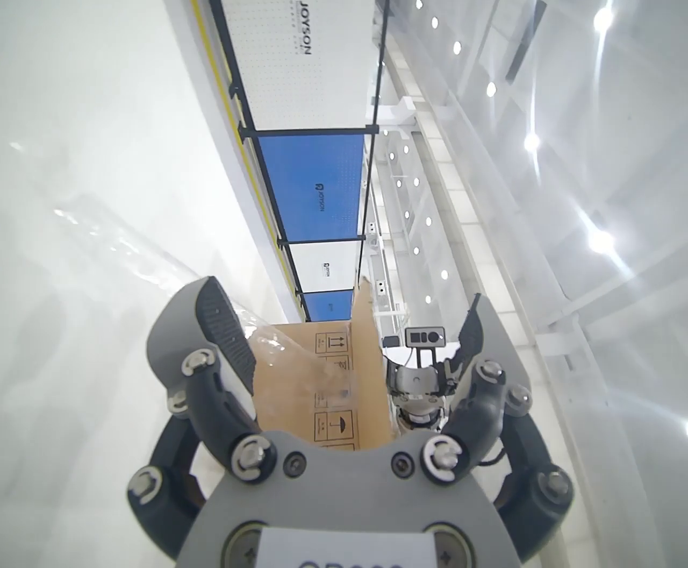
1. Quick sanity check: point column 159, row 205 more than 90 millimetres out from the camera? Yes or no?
Yes.
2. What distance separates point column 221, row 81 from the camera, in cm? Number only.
172.7
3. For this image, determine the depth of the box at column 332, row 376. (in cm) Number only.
34.0
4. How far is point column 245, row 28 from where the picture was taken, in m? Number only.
1.542
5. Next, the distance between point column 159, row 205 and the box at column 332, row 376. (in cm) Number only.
26.8
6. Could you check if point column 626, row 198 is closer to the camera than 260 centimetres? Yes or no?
No.
